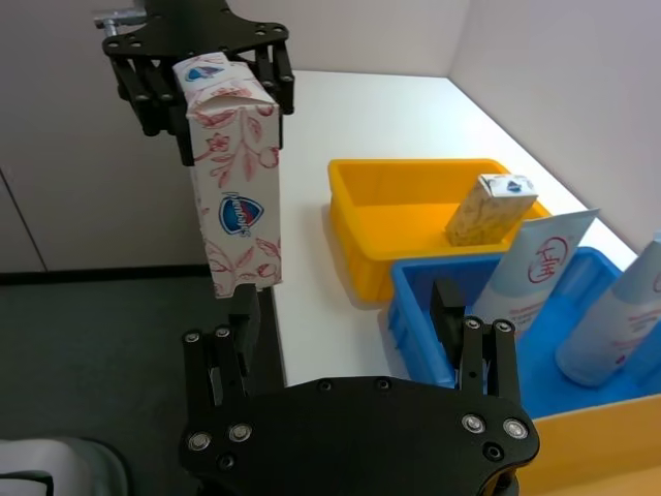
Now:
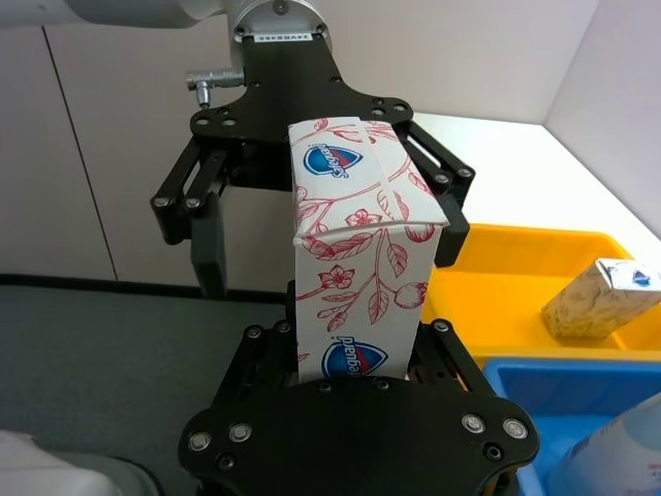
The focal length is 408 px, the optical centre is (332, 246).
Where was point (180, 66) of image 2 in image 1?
[86, 35]
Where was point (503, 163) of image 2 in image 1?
[413, 113]
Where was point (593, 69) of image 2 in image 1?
[483, 22]
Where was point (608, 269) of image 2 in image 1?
[488, 181]
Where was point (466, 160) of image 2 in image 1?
[379, 112]
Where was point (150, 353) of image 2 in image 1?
[94, 338]
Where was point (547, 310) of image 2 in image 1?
[449, 228]
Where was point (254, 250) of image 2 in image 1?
[190, 223]
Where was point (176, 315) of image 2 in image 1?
[116, 298]
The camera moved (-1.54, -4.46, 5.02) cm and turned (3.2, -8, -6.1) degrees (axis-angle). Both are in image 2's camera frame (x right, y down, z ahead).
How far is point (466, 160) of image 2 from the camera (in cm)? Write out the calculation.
Same point in image 1: (379, 112)
Lens distortion: small
With the camera's turn undone = (379, 112) rotated by (-3.2, 8, 6.1) degrees = (450, 142)
Disparity in y = 142 - 160 = -18 px
Pixels from centre = 142 - 246 = -104 px
Depth = (focal length · move down - pixels from centre · move ahead) / disparity = (408 · (-4.46) - (-104) · 5.02) / (-18) = (-1819.68 - (-522.08)) / (-18) = -1297.6 / (-18) = 72.1 cm
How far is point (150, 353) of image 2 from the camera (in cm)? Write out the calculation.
Same point in image 1: (94, 338)
Lens distortion: small
With the camera's turn undone = (94, 338) rotated by (-3.2, 8, 6.1) degrees = (154, 333)
Disparity in y = 333 - 353 = -20 px
Pixels from centre = 333 - 246 = 87 px
Depth = (focal length · move down - pixels from centre · move ahead) / disparity = (408 · (-4.46) - 87 · 5.02) / (-20) = (-1819.68 - 436.74) / (-20) = -2256.42 / (-20) = 112.8 cm
